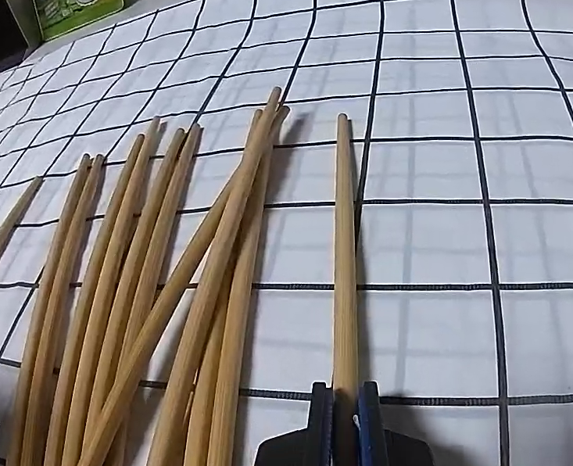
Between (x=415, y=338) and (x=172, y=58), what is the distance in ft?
0.91

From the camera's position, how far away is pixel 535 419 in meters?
0.11

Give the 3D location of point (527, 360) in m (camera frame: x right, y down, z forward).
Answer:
(0.067, 0.035, 0.119)

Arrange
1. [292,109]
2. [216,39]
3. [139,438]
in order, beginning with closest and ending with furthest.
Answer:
1. [139,438]
2. [292,109]
3. [216,39]

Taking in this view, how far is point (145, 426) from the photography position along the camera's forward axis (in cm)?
13.5

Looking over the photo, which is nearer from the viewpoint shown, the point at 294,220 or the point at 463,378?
the point at 463,378

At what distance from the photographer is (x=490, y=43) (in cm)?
24.7

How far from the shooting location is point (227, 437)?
123 mm

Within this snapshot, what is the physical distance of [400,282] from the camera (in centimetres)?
14.9

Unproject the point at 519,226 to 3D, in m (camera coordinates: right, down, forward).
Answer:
(0.080, -0.004, 0.152)

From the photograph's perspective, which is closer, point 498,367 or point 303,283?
point 498,367

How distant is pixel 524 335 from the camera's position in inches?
4.91

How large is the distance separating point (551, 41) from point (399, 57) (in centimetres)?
9.4

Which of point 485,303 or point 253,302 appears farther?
point 253,302

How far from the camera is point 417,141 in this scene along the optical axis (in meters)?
0.20

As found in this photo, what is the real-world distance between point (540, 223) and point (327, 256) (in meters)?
0.08

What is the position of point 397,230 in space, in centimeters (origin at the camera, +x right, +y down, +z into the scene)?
(3.9, -0.1, 16.5)

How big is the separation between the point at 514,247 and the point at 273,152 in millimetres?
113

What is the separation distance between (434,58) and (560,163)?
107mm

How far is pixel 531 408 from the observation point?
4.31 inches

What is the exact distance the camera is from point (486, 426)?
0.361 feet

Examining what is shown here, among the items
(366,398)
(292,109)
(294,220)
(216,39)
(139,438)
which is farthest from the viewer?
(216,39)

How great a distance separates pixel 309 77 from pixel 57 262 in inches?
6.31
